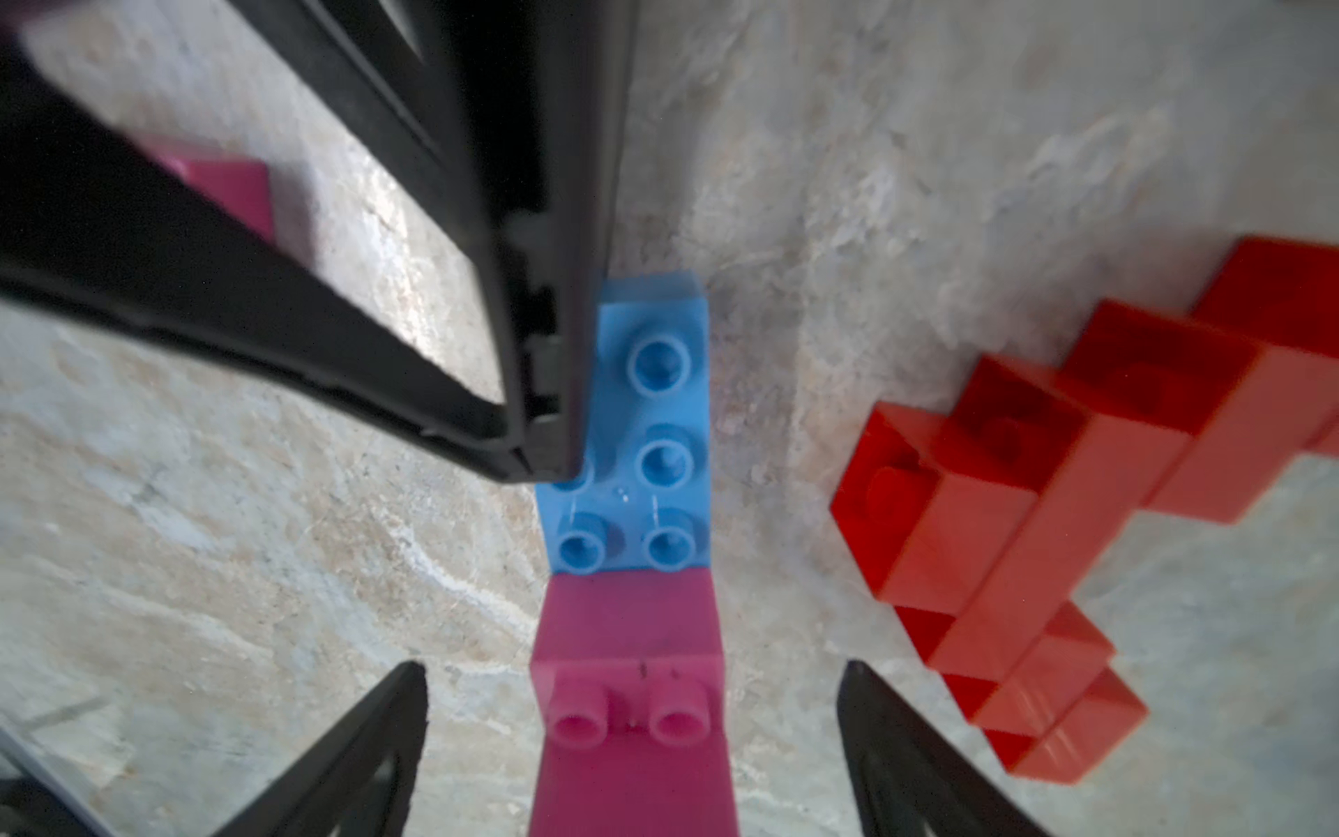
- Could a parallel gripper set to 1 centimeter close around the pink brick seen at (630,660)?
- nope
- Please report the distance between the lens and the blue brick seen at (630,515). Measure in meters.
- ~0.086 meters
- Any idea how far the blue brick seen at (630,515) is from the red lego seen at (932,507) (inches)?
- ~2.3 inches
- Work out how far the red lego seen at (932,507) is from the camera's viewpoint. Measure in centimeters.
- ~9.1 centimeters
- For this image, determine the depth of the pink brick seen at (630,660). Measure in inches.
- ~3.0 inches
